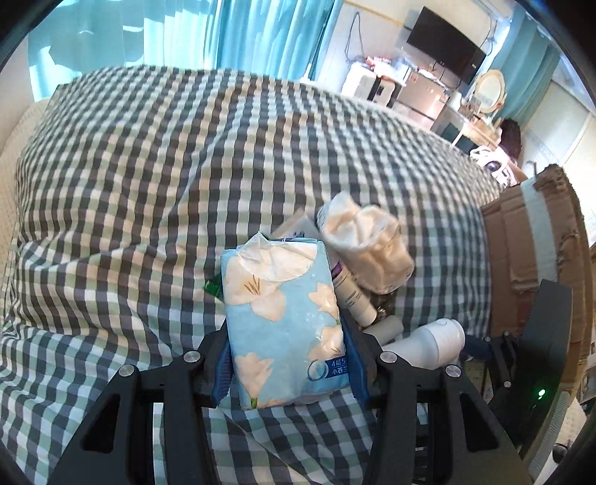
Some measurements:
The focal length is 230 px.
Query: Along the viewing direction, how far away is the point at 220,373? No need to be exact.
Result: Approximately 8 centimetres.
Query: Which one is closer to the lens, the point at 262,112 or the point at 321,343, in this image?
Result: The point at 321,343.
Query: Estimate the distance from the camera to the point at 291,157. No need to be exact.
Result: The depth is 21 centimetres.
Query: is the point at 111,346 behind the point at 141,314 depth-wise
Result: no
